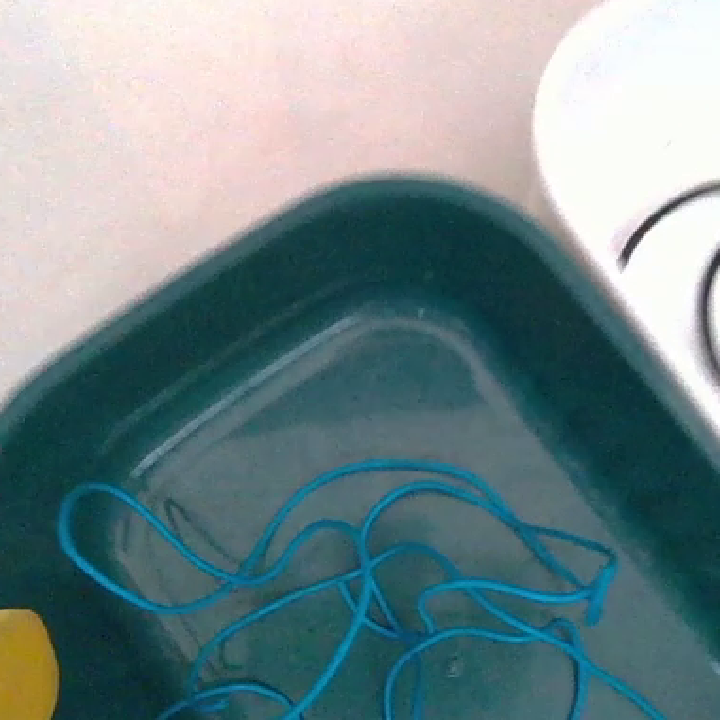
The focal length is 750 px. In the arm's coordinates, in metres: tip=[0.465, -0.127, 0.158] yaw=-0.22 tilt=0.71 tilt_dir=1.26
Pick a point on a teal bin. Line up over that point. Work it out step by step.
Teal bin: pixel (395, 316)
Spot straight below the gripper: (392, 603)
Gap right in the picture: about 0.002 m
Gap up in the picture: about 0.089 m
Picture right, in the arm's axes = (cos(yaw), sin(yaw)) = (cos(-0.22), sin(-0.22)) = (0.976, -0.218)
Picture up, in the arm's axes = (-sin(yaw), cos(yaw)) = (0.218, 0.976)
Move = gap right * picture right + gap up * picture up = 0.002 * (0.976, -0.218) + 0.089 * (0.218, 0.976) = (0.021, 0.086) m
Target = tip + move = (0.465, -0.127) + (0.021, 0.086) = (0.486, -0.041) m
Distance to move = sqrt(0.021^2 + 0.086^2) = 0.089 m
Lined up before moving (within 0.02 m)? 0.089 >= 0.02, so no
